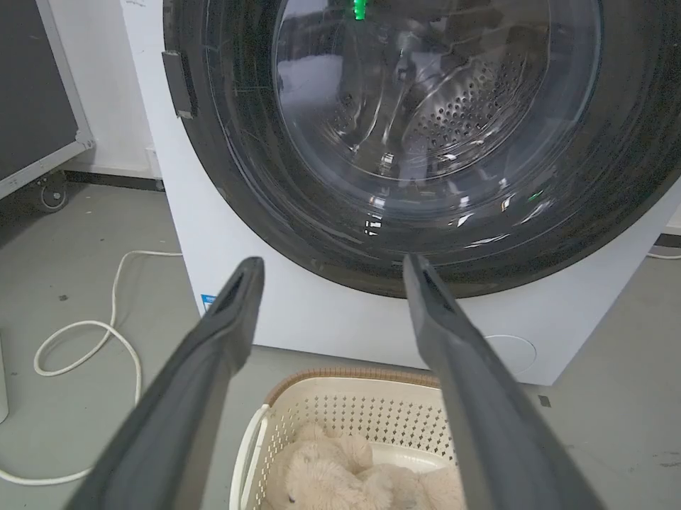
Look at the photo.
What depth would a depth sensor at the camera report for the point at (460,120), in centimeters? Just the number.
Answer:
37.9
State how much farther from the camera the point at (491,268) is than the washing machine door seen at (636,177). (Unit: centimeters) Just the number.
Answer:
8.3
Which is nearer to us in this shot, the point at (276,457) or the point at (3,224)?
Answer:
point at (276,457)
